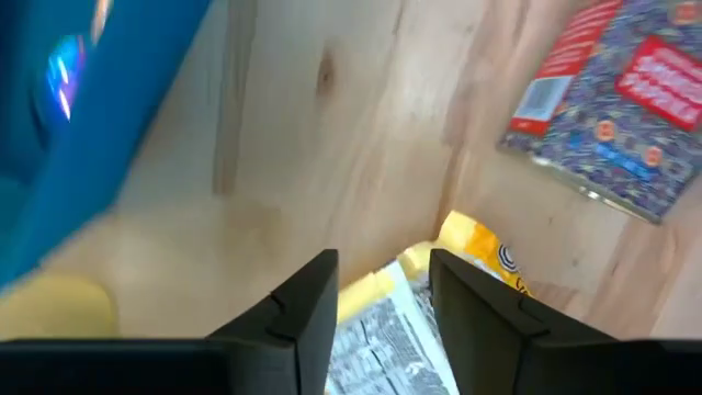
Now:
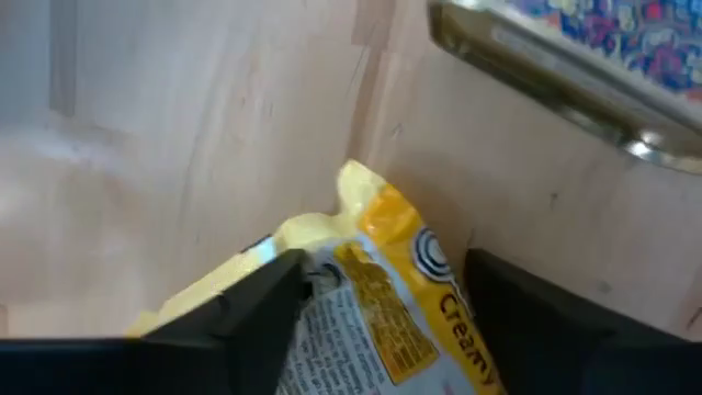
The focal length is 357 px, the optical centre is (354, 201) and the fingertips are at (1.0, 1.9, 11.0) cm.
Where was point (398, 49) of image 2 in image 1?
[469, 149]
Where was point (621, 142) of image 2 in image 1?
[583, 191]
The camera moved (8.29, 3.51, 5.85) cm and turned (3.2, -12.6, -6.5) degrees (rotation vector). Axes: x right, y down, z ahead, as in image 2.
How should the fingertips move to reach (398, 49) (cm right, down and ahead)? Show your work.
Same point in image 1: (469, 149)
Lens distortion: small
With the camera's turn undone = (469, 149) rotated by (-3.2, 12.6, 6.5) degrees = (568, 184)
Shift in x = 568 - 398 = 170 px
Pixels from centre = 568 - 354 = 214 px
Depth = (focal length * move right - pixels from centre * move ahead) / shift = (357 * 8.29 - 214 * 5.85) / 170 = (2959.53 - 1251.9) / 170 = 1707.63 / 170 = 10.0 cm
Right of the camera = (x - centre x) * depth / focal length = (398 - 354) * 10.0 / 357 = 1.2 cm
Down from the camera = (y - centre y) * depth / focal length = (49 - 201) * 10.0 / 357 = -4.3 cm
Offset = (right, down, depth) - fingertips = (1.2, -4.3, 10.0) - (1.0, 1.9, 11.0) = (0.2, -6.2, -1.0) cm
If I closed now, would that point be between the fingertips? no
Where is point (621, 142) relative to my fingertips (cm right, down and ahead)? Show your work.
Same point in image 1: (583, 191)
Lens distortion: small
With the camera's turn undone = (583, 191) rotated by (-3.2, 12.6, 6.5) degrees = (713, 247)
Shift in y = 247 - 142 = 105 px
Pixels from centre = 247 - 201 = 46 px
Depth = (focal length * move down - pixels from centre * move ahead) / shift = (357 * 3.51 - 46 * 5.85) / 105 = (1253.07 - 269.1) / 105 = 983.97 / 105 = 9.4 cm
Right of the camera = (x - centre x) * depth / focal length = (621 - 354) * 9.4 / 357 = 7.0 cm
Down from the camera = (y - centre y) * depth / focal length = (142 - 201) * 9.4 / 357 = -1.6 cm
Offset = (right, down, depth) - fingertips = (7.0, -1.6, 9.4) - (1.0, 1.9, 11.0) = (6.0, -3.5, -1.6) cm
If I closed now, would that point be between the fingertips? no
